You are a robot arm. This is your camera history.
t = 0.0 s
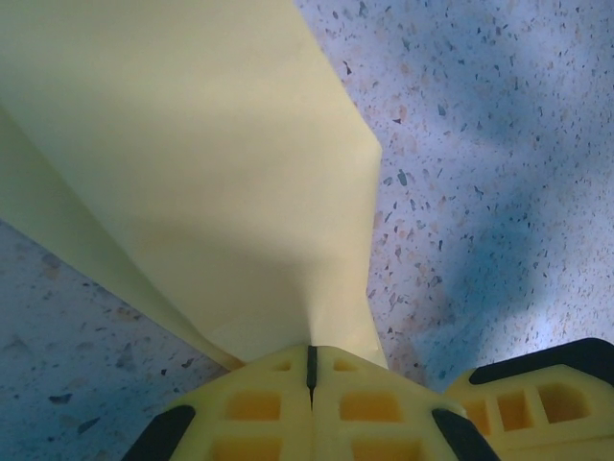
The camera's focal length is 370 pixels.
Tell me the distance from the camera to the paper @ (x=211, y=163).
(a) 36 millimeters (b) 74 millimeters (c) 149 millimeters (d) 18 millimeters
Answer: b
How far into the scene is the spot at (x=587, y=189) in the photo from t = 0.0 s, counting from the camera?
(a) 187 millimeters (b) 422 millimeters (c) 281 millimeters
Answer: a
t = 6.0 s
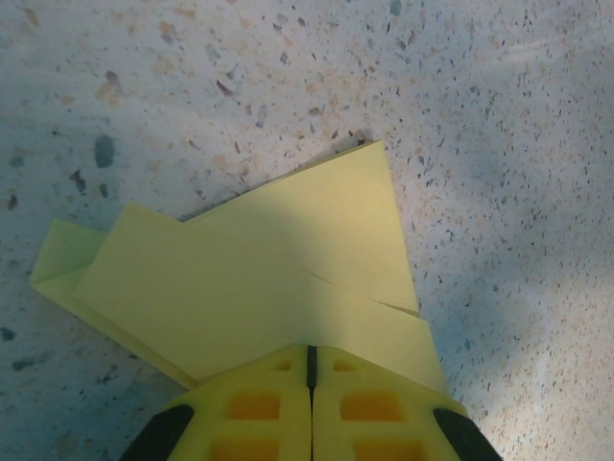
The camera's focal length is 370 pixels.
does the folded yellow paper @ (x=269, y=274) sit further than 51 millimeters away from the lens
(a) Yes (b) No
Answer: a
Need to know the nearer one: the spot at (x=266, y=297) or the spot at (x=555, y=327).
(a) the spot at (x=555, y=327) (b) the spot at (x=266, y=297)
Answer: b
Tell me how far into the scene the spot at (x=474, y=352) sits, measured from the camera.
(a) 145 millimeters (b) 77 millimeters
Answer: a
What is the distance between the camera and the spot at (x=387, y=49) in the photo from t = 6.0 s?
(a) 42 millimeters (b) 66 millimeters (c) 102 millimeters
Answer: c
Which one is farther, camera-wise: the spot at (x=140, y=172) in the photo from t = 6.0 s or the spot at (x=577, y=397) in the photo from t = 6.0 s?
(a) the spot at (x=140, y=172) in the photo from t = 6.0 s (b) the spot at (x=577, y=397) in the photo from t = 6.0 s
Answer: b
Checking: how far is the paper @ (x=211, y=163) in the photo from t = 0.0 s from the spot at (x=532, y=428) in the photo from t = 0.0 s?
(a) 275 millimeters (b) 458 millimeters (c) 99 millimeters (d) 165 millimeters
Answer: c
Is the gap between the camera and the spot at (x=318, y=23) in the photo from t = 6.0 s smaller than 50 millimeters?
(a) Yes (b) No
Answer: b
